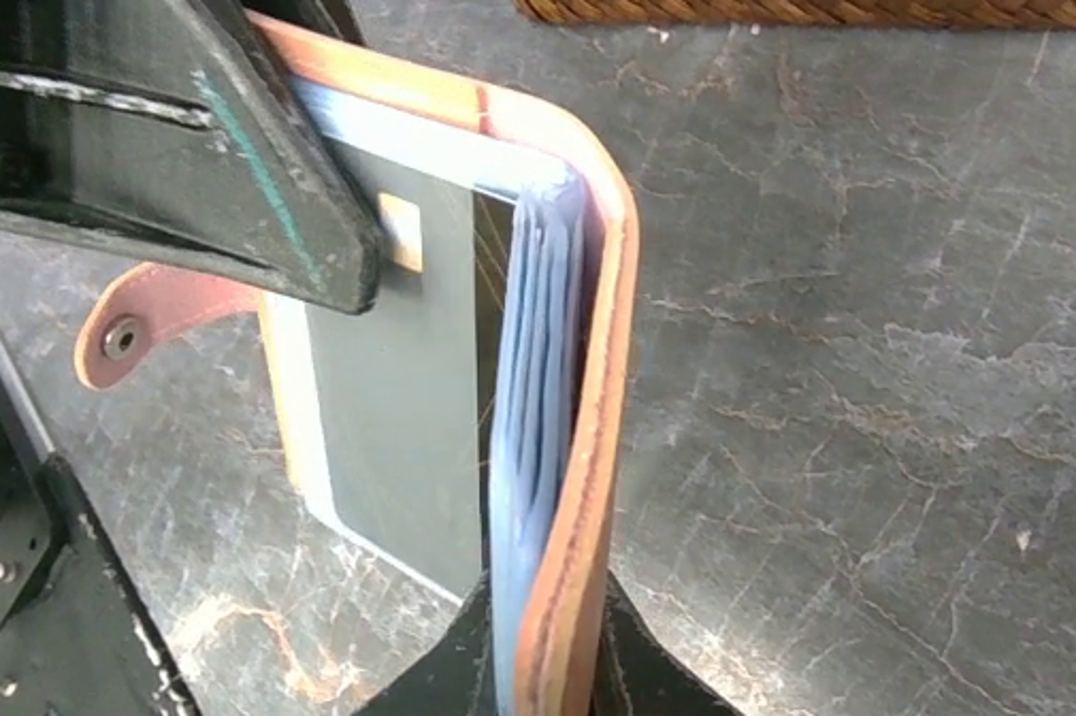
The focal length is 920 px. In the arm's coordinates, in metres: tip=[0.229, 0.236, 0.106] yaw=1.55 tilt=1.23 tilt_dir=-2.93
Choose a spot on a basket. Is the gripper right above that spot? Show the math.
Basket: at (932, 9)
Spot straight below the gripper: (768, 639)
Error right in the image ≈ 0.059 m
Error up in the image ≈ 0.150 m
Image right, in the arm's axes = (cos(yaw), sin(yaw)) = (cos(1.55), sin(1.55)) = (0.021, 1.000)
Image up, in the arm's axes = (-sin(yaw), cos(yaw)) = (-1.000, 0.021)
Move = error right · image right + error up · image up = 0.059 · (0.021, 1.000) + 0.150 · (-1.000, 0.021) = (-0.149, 0.062) m
New position = tip + move = (0.229, 0.236) + (-0.149, 0.062) = (0.080, 0.298) m
Distance to move = √((-0.149)² + 0.062²) = 0.161 m
Lined up (within 0.02 m)? 0.161 ≥ 0.02, so no
